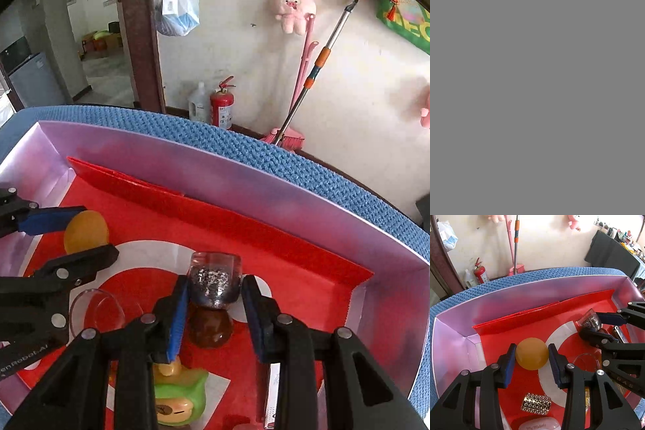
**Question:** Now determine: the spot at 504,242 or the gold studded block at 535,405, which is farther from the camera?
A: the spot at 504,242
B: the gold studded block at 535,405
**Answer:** A: the spot at 504,242

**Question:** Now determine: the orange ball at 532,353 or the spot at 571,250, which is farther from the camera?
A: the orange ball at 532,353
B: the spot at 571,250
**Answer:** B: the spot at 571,250

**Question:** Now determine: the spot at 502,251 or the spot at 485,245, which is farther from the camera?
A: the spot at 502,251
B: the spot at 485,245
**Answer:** A: the spot at 502,251

